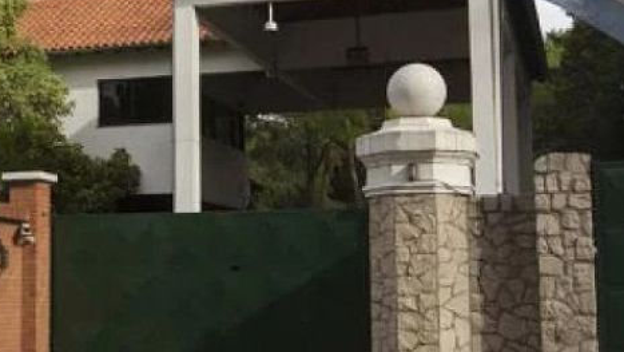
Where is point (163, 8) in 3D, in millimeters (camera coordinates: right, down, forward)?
(-4001, -4493, 28944)

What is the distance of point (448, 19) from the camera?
2365 cm

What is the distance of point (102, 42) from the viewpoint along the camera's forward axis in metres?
27.1

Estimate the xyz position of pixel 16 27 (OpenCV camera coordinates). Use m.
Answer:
(-7.30, -3.69, 26.22)

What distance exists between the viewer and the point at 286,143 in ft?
142

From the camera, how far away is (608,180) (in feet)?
38.1

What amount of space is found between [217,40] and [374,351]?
14.9 metres

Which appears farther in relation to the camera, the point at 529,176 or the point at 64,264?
the point at 529,176

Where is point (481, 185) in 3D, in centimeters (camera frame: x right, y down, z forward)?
(301, 18, 1984)

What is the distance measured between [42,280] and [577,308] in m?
7.88

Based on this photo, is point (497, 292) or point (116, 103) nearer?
point (497, 292)

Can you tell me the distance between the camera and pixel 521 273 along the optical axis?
11.8 meters

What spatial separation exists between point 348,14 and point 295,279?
951cm

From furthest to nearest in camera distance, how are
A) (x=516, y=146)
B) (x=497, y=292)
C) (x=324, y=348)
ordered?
(x=516, y=146), (x=324, y=348), (x=497, y=292)

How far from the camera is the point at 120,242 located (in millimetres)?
15918

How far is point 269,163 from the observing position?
45165 mm

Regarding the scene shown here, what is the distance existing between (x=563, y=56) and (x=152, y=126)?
2040 centimetres

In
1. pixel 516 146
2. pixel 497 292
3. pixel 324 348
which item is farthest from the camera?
pixel 516 146

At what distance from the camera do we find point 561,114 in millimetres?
40334

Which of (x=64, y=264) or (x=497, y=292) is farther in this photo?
(x=64, y=264)

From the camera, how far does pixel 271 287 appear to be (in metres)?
15.5

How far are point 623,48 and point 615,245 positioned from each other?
2570 cm

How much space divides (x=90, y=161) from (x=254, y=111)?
589 centimetres
